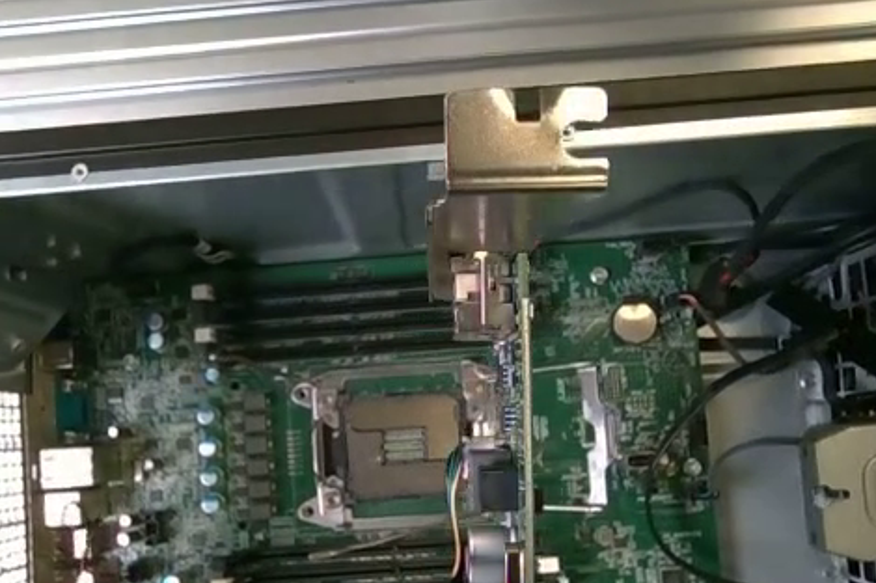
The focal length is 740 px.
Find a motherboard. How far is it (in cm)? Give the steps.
Position in the image: (274, 420)
Opposite edges: (60, 527), (639, 497)
Size in pixels = √((639 − 60)² + (527 − 497)²) = 580 px
True size ≈ 26.8 cm
Distance = focal length × true size ÷ size in pixels = 740 × 26.8 ÷ 580 = 34.2 cm
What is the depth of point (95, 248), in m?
0.305
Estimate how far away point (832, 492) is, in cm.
26.0
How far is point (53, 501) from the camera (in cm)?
32.4
